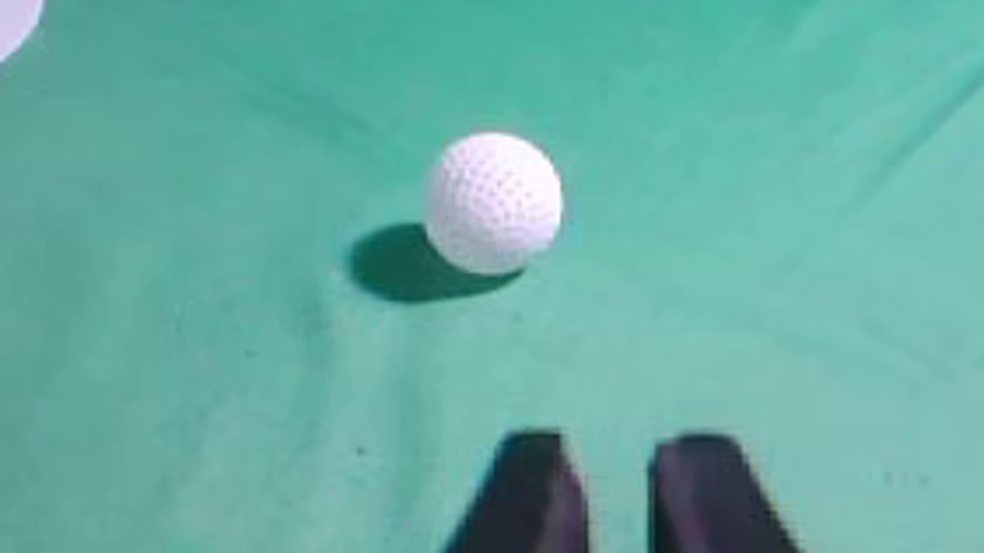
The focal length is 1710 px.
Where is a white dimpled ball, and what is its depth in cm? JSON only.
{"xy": [495, 194], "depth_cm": 47.4}
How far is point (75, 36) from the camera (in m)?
0.638
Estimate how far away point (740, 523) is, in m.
0.100
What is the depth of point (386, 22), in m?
0.639
